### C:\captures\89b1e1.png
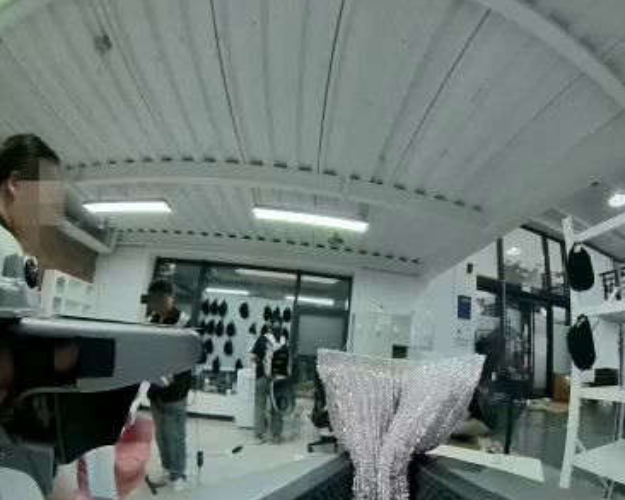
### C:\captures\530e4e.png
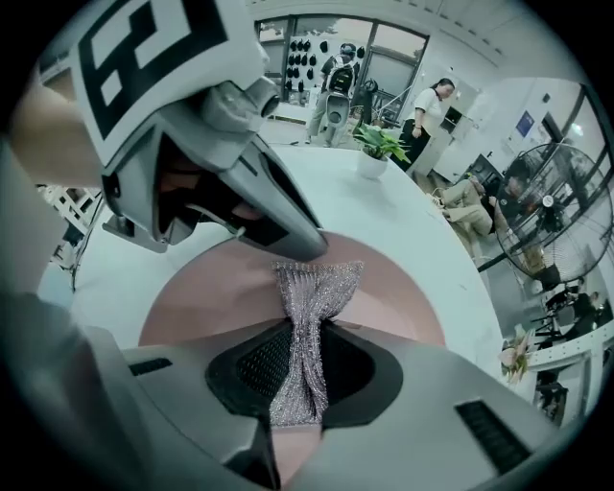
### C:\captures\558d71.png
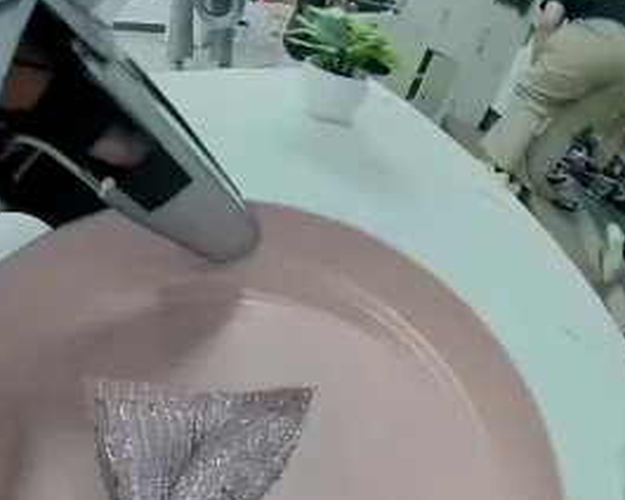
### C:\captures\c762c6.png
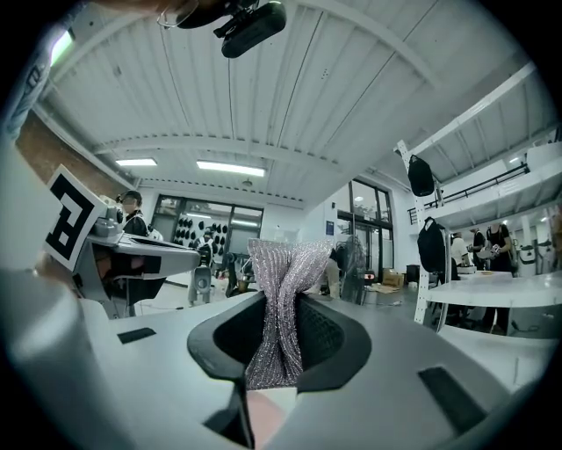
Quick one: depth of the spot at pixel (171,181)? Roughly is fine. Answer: 3.1 m
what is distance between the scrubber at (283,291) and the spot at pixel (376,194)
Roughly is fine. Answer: 6.5 m
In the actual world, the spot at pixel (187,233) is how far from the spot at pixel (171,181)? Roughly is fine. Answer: 1.6 m
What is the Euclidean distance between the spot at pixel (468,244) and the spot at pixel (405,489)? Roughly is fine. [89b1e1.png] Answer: 3.5 m
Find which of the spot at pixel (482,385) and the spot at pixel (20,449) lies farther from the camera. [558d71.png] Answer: the spot at pixel (482,385)
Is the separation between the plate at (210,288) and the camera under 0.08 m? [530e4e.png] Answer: no
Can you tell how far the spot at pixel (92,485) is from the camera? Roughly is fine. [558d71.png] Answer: 0.1 m
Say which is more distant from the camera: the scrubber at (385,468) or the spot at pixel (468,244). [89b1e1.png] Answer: the spot at pixel (468,244)
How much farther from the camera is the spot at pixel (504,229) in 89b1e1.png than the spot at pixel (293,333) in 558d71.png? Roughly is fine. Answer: 2.2 m
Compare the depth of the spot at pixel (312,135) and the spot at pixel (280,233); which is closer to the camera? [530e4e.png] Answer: the spot at pixel (280,233)
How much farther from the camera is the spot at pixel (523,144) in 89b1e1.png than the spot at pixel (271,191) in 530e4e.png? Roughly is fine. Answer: 1.6 m
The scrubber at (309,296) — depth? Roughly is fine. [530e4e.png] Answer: 0.1 m
